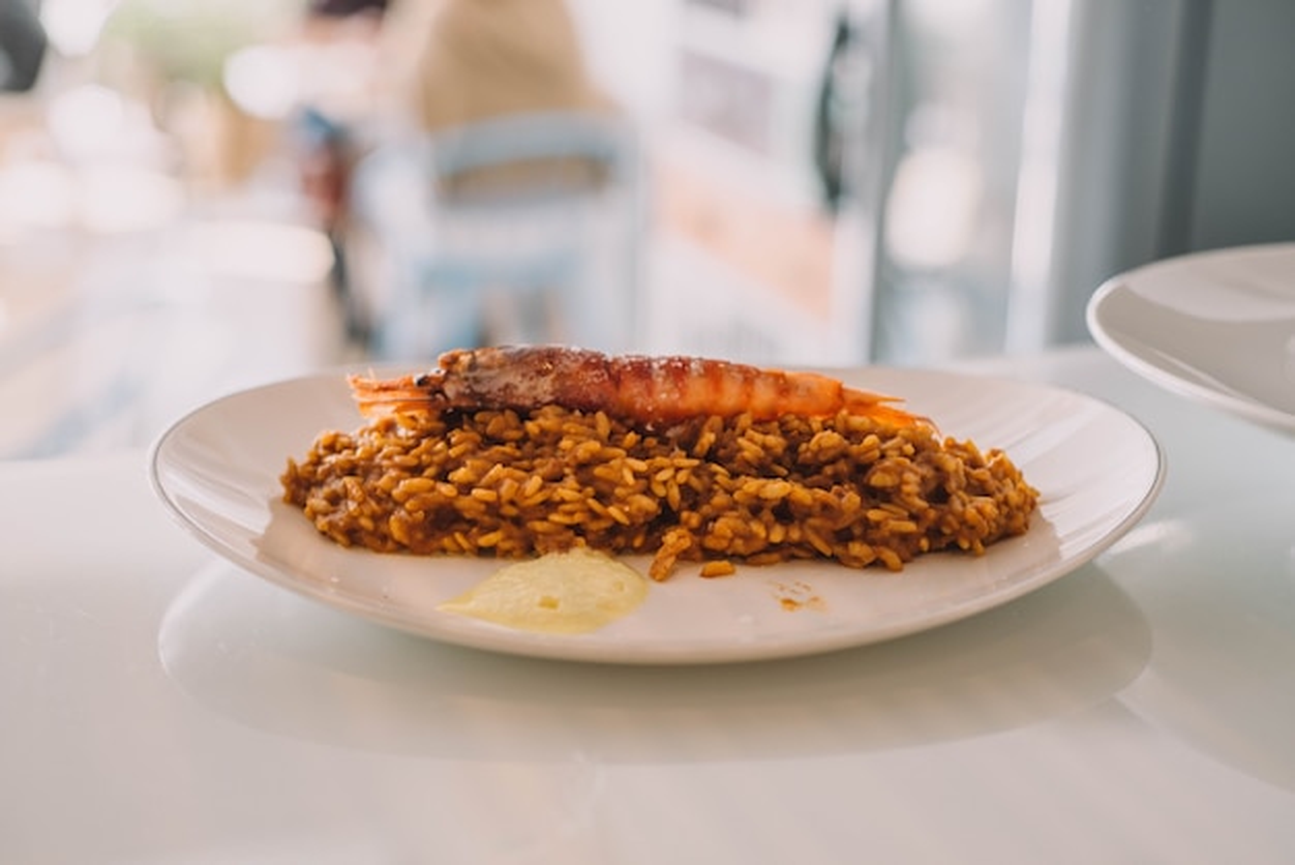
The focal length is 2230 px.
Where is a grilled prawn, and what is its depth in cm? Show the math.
Position in the image: (619, 388)
Edges: (350, 379), (925, 421)
Span in pixels = √((925 − 350)² + (421 − 379)²) = 577 px
Real span ≈ 16.3 cm
Distance = focal length × real span / span in pixels = 2230 × 16.3 / 577 = 63.0 cm
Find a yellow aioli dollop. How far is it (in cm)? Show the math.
Position in the image: (555, 592)
Edges: (437, 607), (646, 584)
Span in pixels = √((646 − 437)² + (607 − 584)²) = 210 px
Real span ≈ 5.4 cm
Distance = focal length × real span / span in pixels = 2230 × 5.4 / 210 = 57.3 cm
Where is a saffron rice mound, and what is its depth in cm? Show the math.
Position in the image: (660, 487)
Edges: (282, 481), (1033, 499)
Span in pixels = √((1033 − 282)² + (499 − 481)²) = 751 px
Real span ≈ 20.3 cm
Distance = focal length × real span / span in pixels = 2230 × 20.3 / 751 = 60.3 cm
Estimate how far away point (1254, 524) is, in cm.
67.7
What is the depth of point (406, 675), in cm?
57.0
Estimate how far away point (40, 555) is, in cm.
64.4
